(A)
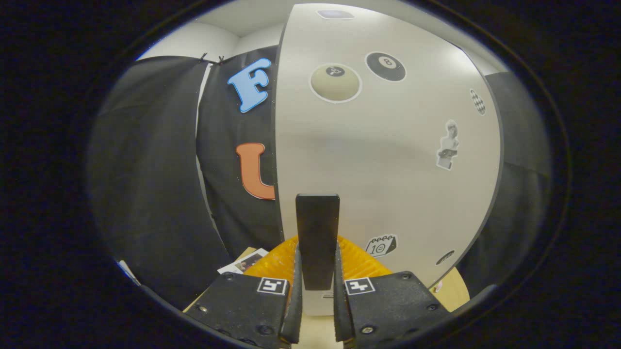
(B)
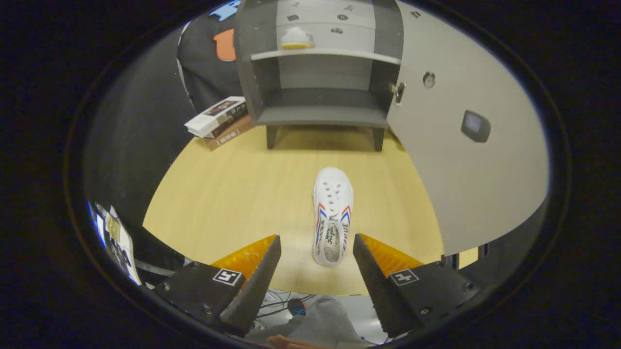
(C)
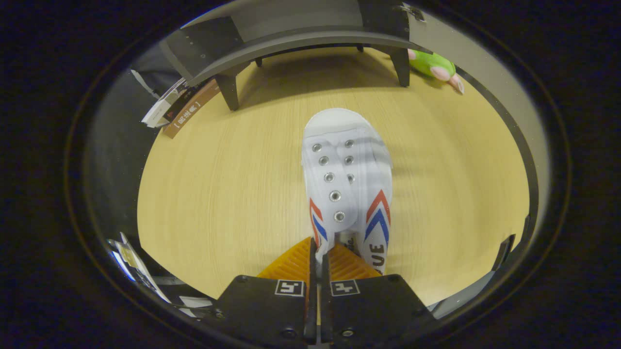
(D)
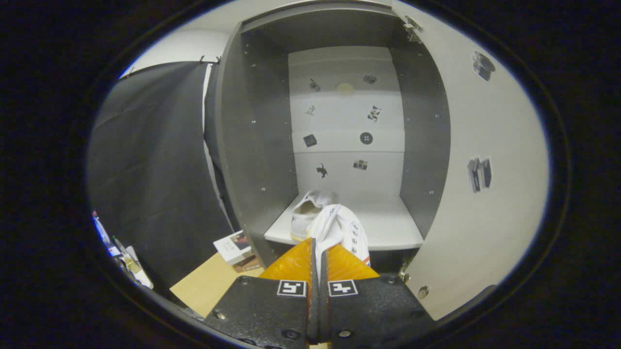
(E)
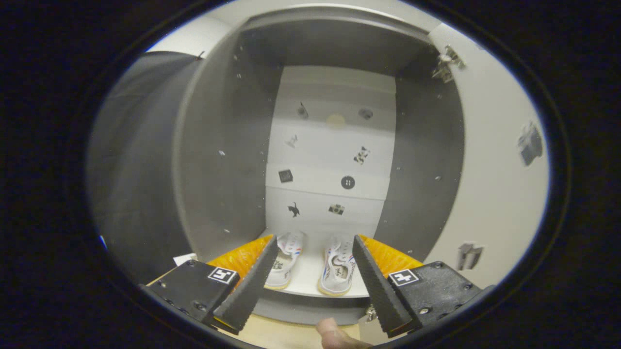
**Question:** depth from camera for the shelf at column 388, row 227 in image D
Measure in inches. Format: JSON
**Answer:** {"value_in": 12.0}

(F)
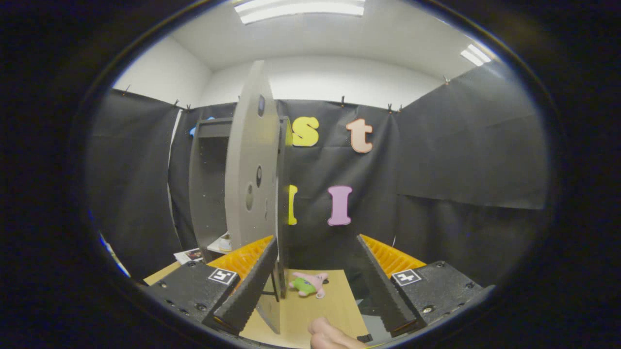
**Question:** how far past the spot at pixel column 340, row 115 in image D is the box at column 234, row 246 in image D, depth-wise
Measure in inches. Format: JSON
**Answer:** {"value_in": 2.7}

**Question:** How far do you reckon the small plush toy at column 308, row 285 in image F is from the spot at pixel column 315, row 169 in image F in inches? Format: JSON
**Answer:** {"value_in": 32.8}

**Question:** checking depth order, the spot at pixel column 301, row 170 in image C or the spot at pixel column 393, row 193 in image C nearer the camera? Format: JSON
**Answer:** {"value": "spot at pixel column 393, row 193 in image C"}

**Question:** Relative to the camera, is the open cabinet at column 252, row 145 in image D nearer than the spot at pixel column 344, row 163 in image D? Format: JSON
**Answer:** {"value": true}

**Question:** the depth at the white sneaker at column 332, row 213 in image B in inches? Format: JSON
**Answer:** {"value_in": 11.2}

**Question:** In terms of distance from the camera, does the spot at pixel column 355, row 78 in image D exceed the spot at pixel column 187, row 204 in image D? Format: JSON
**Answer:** {"value": false}

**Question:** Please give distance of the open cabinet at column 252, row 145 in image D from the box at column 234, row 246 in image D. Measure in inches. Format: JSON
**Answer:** {"value_in": 19.1}

